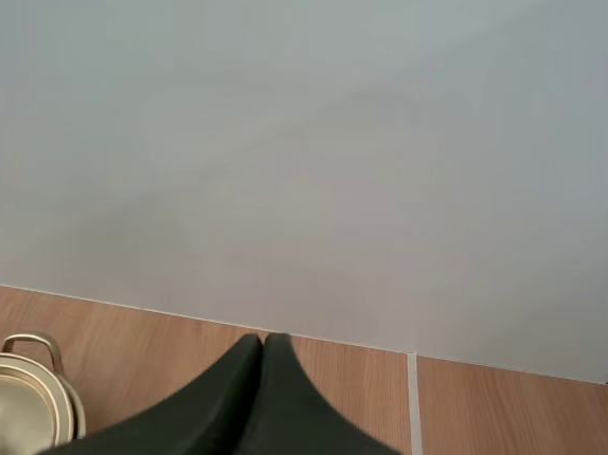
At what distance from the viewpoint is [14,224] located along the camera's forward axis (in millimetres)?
443

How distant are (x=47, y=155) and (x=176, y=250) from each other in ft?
0.478

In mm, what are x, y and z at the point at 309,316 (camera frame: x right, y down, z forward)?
(7, 108, 493)

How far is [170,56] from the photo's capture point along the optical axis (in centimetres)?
28.6

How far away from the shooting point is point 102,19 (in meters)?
0.274

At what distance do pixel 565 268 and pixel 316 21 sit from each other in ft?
1.034

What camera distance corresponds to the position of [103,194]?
1.283 feet

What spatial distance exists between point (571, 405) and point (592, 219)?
29.0 cm

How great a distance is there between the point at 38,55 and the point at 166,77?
93 mm

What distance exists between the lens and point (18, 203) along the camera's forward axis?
16.43 inches

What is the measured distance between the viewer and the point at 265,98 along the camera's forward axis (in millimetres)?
299

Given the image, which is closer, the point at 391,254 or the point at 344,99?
the point at 344,99

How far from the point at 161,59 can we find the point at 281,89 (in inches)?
3.35

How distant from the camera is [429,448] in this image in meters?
0.441

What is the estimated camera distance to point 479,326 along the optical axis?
0.461 m

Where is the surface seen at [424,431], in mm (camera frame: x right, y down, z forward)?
(136, 232, 454)

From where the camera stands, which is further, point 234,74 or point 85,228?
point 85,228

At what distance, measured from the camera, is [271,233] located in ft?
1.306

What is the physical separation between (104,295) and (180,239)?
17.7cm

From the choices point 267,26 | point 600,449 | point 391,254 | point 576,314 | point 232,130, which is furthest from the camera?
point 600,449

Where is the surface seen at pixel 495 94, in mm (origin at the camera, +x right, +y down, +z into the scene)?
(128, -89, 274)

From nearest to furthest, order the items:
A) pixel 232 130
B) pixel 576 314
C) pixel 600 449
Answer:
pixel 232 130
pixel 576 314
pixel 600 449

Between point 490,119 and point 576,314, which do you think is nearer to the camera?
point 490,119
